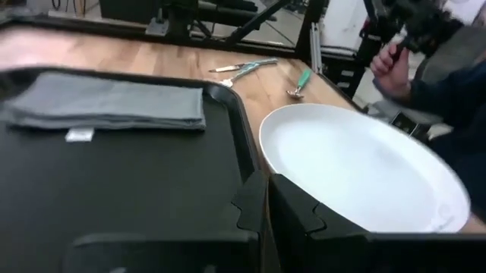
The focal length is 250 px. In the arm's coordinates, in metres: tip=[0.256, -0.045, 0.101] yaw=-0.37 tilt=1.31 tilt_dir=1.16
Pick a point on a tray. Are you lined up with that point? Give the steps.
Tray: pixel (114, 189)
Where the gripper would land if it went straight down: below the picture
Offset right in the picture ≈ -0.111 m
Offset up in the picture ≈ 0.074 m
Picture right, in the arm's axes = (cos(yaw), sin(yaw)) = (cos(-0.37), sin(-0.37)) = (0.932, -0.362)
Picture up, in the arm's axes = (-sin(yaw), cos(yaw)) = (0.362, 0.932)
Move = offset right × picture right + offset up × picture up = -0.111 × (0.932, -0.362) + 0.074 × (0.362, 0.932) = (-0.077, 0.109) m
Goal = tip + move = (0.256, -0.045) + (-0.077, 0.109) = (0.179, 0.064) m
Distance to move = √((-0.077)² + 0.109²) = 0.133 m
Lined up (within 0.02 m)? 0.133 ≥ 0.02, so no
